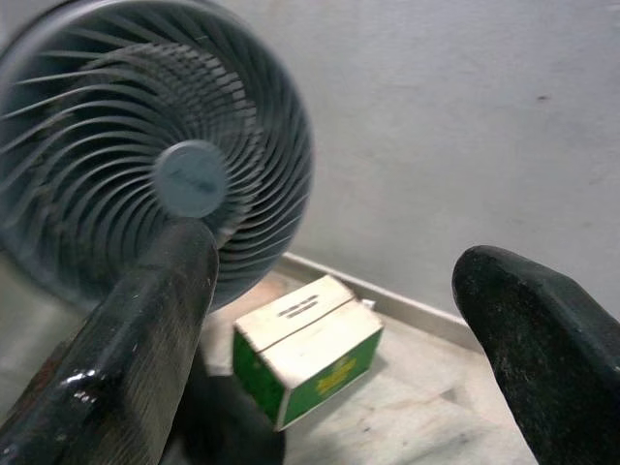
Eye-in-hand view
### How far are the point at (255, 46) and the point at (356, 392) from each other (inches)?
They're about 32.8 inches apart.

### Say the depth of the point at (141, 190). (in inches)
Roughly 11.5 inches.

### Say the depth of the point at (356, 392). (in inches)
The depth is 37.1 inches.

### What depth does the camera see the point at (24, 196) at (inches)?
It's 9.8 inches away.

